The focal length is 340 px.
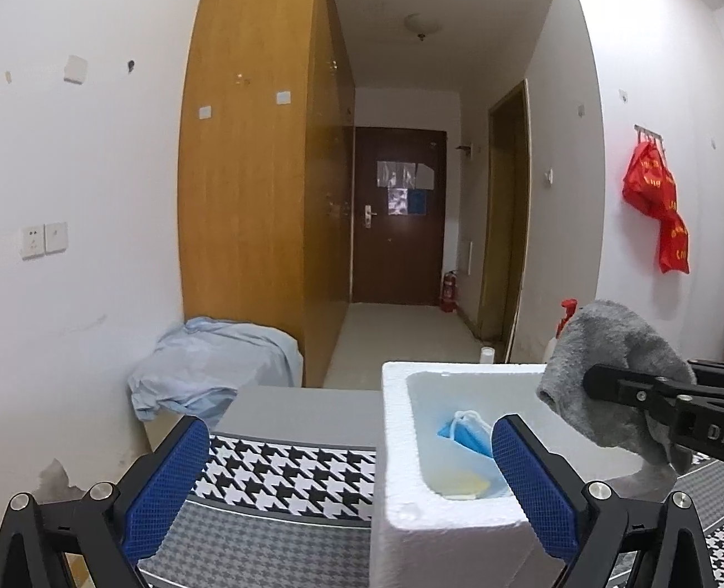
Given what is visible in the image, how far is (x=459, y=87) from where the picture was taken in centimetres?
325.5

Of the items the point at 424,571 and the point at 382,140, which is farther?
the point at 382,140

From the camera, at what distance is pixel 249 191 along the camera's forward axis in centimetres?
133.9

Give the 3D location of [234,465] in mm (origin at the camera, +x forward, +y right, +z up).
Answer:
(355, -153, -205)

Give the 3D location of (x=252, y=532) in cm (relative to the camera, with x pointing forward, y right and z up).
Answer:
(25.9, -10.4, -22.8)

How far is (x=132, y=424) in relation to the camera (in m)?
1.025

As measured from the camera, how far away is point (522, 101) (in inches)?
76.41

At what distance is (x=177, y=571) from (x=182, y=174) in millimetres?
1518

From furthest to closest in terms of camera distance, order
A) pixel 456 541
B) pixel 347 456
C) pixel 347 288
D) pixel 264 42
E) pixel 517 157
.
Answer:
pixel 347 288, pixel 517 157, pixel 264 42, pixel 347 456, pixel 456 541

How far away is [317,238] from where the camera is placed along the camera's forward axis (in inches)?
67.33

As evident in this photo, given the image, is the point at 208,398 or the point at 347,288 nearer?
the point at 208,398

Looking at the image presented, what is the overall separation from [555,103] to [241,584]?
2170mm

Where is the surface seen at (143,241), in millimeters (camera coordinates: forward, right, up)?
(1123, -840, 218)

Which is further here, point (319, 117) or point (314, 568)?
point (319, 117)

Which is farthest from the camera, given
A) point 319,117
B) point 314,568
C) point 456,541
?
point 319,117

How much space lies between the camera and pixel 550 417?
262 millimetres

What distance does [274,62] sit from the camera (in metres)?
1.200

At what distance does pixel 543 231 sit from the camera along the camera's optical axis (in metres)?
1.769

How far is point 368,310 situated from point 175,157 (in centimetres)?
272.1

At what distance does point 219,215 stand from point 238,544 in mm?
1359

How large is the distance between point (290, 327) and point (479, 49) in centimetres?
271.4

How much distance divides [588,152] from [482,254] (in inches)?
67.98

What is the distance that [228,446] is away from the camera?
38.8 centimetres
